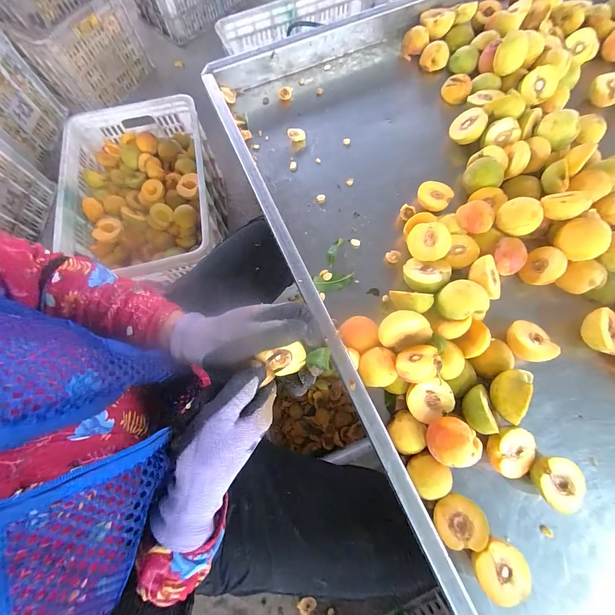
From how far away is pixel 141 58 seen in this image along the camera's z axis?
3.560 ft

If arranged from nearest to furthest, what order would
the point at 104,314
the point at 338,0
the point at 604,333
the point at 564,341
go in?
1. the point at 104,314
2. the point at 604,333
3. the point at 564,341
4. the point at 338,0

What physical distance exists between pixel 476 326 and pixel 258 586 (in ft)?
1.473

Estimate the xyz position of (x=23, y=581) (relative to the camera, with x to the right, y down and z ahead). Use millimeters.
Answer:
(-143, 138, 144)

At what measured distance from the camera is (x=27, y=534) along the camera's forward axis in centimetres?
14.9

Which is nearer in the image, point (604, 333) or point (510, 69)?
point (604, 333)

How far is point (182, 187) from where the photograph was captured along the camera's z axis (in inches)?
29.64

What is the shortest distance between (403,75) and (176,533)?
2.681ft

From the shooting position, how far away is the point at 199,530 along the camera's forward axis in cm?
23.3

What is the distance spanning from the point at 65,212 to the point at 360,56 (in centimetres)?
77.5

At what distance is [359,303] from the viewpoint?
1.482 ft

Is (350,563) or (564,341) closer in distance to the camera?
(350,563)

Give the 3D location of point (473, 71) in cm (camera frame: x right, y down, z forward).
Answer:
(34.6, -49.1, 59.3)

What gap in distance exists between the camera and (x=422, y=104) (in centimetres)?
57.5

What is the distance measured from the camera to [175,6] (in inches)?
45.02

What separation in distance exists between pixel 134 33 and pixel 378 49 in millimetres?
978

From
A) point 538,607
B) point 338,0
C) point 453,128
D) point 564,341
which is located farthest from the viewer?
point 338,0

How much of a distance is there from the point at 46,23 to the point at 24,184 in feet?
1.546

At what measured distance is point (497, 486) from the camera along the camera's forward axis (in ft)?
1.241

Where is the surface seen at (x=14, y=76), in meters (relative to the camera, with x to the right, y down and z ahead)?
(-0.981, -0.774, 0.955)

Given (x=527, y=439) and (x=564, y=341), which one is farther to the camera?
(x=564, y=341)

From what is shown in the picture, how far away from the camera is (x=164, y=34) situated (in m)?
1.252

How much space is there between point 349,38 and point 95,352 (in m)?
0.744
